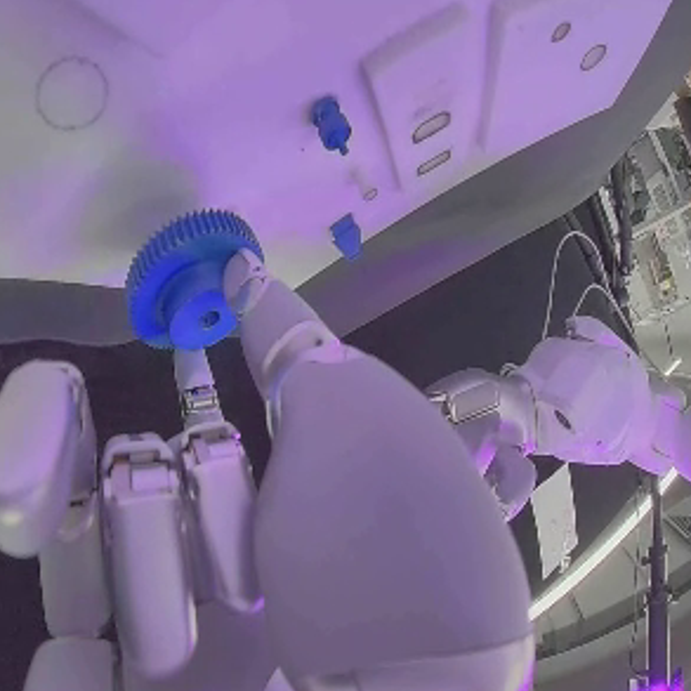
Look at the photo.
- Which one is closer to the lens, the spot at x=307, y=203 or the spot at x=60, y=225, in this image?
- The closer one is the spot at x=60, y=225.
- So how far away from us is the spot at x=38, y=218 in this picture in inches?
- I'd say 3.4 in.
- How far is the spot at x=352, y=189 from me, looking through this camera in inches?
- Somewhere near 8.3 in.
